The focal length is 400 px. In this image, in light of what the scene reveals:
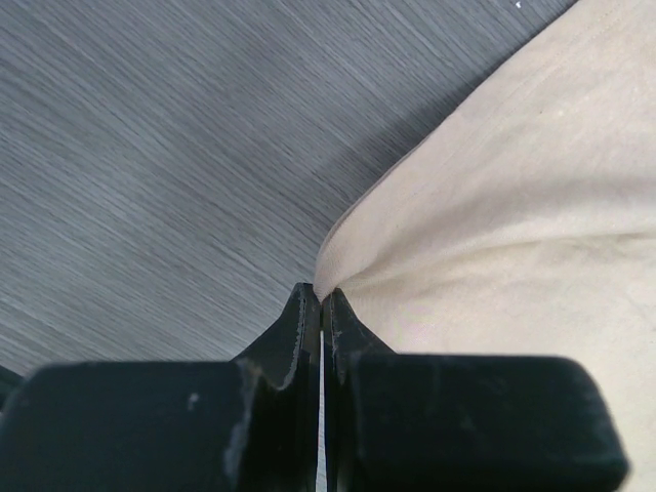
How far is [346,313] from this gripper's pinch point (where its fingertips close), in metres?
0.038

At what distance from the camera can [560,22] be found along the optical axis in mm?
213

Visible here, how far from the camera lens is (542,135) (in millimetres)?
216

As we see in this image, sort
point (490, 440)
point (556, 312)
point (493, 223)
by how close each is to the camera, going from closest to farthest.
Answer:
point (490, 440), point (493, 223), point (556, 312)

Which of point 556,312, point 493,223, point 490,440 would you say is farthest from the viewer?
point 556,312

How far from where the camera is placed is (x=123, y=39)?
18.5 centimetres

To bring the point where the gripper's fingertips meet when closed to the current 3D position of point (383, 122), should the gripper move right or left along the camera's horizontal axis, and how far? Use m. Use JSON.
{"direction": "right", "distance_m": 0.032}

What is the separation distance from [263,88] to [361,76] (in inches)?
1.96

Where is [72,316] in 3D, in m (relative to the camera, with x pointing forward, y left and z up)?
(0.206, 0.132, -0.035)

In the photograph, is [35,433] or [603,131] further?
[603,131]

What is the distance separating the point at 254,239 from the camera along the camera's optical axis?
0.697ft

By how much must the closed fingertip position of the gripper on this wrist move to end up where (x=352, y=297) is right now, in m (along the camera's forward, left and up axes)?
(0.068, -0.016, -0.008)

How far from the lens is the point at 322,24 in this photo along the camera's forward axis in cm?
19.7

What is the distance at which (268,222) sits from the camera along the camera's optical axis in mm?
212

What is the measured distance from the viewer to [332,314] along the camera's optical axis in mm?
112

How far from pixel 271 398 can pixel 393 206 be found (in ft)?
0.571

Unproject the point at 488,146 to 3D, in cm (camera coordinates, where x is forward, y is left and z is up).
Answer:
(21.3, -8.5, 5.4)

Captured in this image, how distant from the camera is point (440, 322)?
228 millimetres

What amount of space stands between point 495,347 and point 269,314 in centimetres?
13.6

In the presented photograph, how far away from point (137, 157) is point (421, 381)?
0.199 meters

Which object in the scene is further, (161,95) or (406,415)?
(161,95)

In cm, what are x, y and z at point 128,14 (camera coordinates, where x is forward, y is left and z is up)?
(18.3, 9.2, 10.7)

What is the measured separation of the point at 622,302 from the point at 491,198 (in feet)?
0.381

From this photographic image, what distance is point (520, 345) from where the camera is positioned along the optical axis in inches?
9.53

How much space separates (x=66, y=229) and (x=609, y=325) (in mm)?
315

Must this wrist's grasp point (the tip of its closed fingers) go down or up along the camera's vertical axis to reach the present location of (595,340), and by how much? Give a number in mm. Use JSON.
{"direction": "down", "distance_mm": 40}

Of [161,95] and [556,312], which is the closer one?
[161,95]
